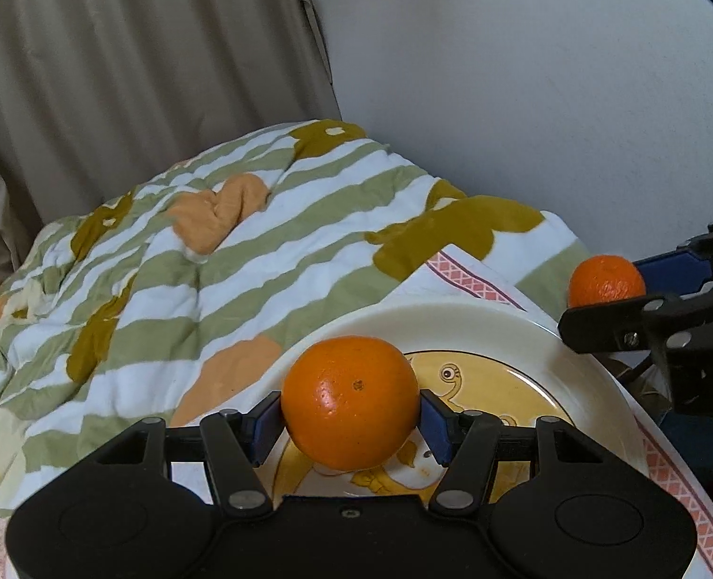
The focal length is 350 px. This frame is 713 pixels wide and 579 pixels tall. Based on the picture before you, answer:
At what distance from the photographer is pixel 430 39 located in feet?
2.04

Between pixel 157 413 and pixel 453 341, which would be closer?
pixel 453 341

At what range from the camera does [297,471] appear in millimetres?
159

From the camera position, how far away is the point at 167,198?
2.416ft

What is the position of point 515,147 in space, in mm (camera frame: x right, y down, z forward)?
(319, -293, 622)

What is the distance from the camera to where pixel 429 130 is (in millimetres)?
817

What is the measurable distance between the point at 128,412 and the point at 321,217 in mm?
441

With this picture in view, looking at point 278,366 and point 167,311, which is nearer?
point 278,366

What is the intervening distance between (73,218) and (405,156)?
1051 millimetres

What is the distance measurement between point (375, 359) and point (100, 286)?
0.69 meters

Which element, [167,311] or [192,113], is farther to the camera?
[192,113]

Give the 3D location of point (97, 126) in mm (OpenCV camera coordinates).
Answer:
(-810, -539, 806)

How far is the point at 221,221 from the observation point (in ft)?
2.10

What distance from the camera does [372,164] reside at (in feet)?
2.25

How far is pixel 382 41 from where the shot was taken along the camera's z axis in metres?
0.74

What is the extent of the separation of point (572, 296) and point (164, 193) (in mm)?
889

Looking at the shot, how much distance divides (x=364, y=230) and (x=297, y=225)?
0.13 meters

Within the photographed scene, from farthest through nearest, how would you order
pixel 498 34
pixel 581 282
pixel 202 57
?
pixel 202 57 → pixel 498 34 → pixel 581 282

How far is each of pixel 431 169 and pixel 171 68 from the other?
860 millimetres

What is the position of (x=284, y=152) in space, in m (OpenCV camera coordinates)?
(-0.170, -0.332, 0.793)

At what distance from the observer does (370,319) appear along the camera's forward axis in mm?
188

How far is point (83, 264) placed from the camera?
0.68 m

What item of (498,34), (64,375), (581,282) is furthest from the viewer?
(498,34)
